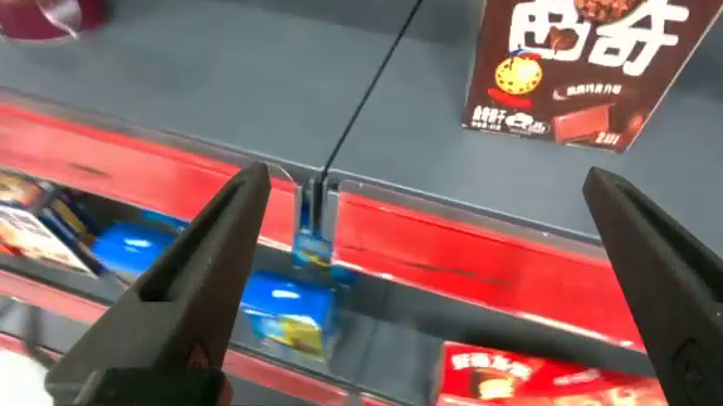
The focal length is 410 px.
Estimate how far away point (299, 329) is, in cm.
46.3
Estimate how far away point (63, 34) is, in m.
0.267
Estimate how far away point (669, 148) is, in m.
0.240
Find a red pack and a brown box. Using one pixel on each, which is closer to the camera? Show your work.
Red pack: at (487, 378), depth ≈ 44.2 cm
Brown box: at (594, 29), depth ≈ 18.7 cm
Compare the depths: 18.7 < 44.2
Answer: brown box
